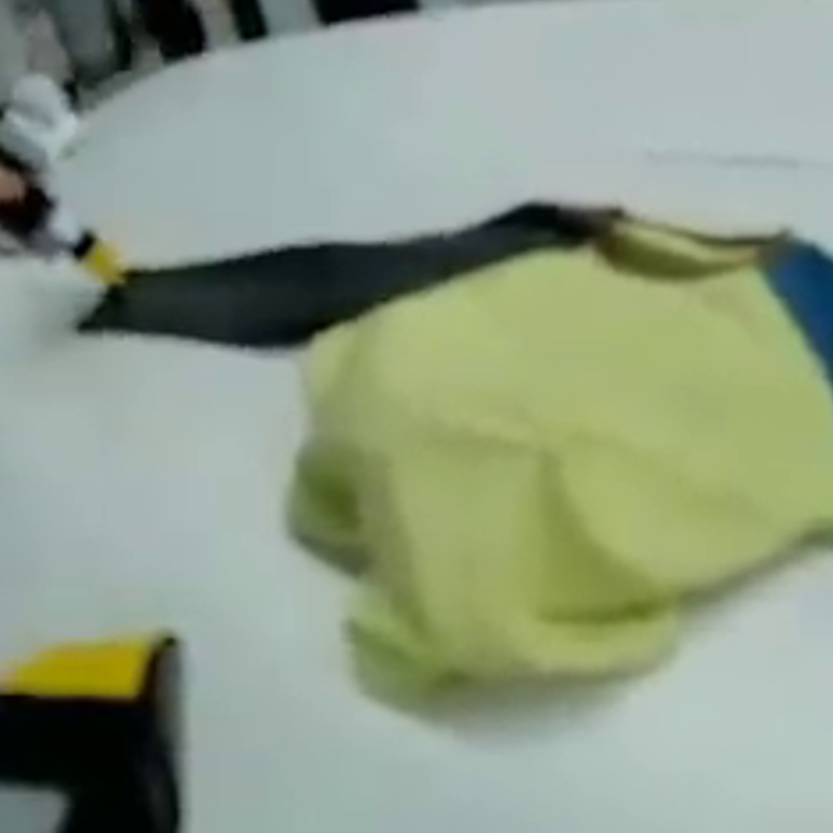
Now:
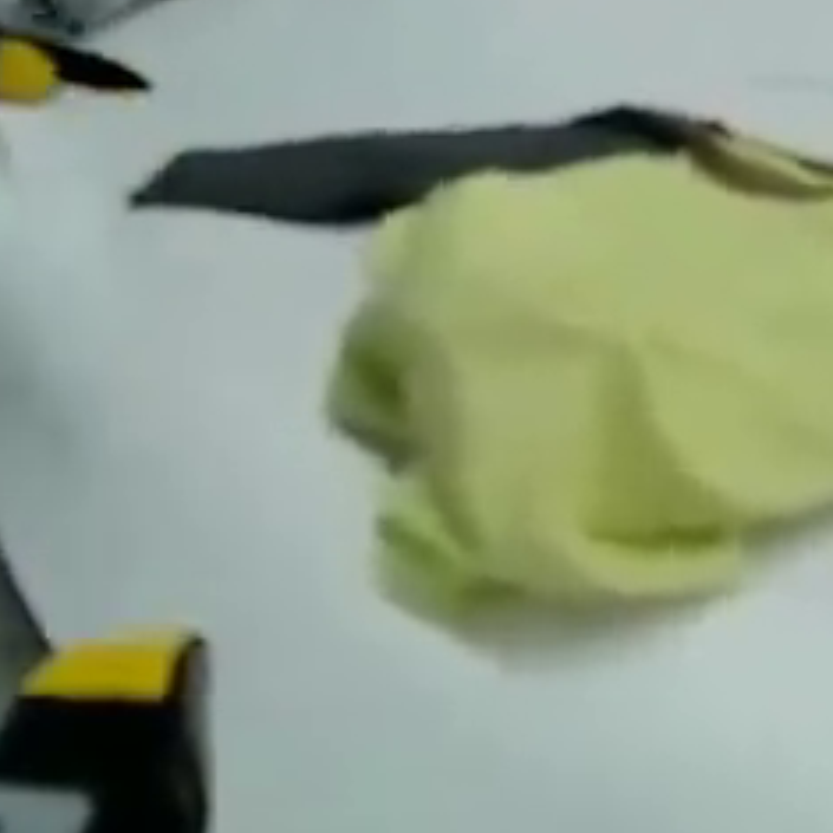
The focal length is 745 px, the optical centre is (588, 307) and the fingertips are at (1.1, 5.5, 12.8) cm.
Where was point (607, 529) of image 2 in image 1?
[553, 612]
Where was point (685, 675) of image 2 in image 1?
[638, 734]
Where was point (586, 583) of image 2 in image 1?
[539, 664]
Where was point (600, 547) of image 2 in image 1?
[549, 628]
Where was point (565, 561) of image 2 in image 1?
[518, 647]
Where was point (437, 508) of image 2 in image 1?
[398, 610]
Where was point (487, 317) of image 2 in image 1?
[423, 431]
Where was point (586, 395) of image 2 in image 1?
[519, 494]
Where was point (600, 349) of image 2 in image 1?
[529, 452]
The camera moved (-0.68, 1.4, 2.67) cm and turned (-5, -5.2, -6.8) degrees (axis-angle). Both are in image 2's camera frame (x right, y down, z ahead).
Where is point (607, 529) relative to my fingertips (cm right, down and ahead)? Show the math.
In image 1: (553, 612)
Lens distortion: too large to triangulate
Depth ≈ 22.7 cm
Right of the camera ≈ 0.6 cm
Down from the camera ≈ 7.0 cm
Offset = (right, down, depth) - fingertips = (0.6, 7.0, 22.7) - (1.1, 5.5, 12.8) = (-0.5, 1.5, 9.9) cm
If I closed now, would that point be between the fingertips? no
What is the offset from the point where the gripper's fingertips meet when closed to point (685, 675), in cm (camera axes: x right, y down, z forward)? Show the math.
In image 1: (638, 734)
Lens distortion: too large to triangulate
Depth ≈ 20.4 cm
Right of the camera ≈ 2.9 cm
Down from the camera ≈ 11.1 cm
Offset = (right, down, depth) - fingertips = (2.9, 11.1, 20.4) - (1.1, 5.5, 12.8) = (1.8, 5.6, 7.6) cm
If I closed now, would that point be between the fingertips? no
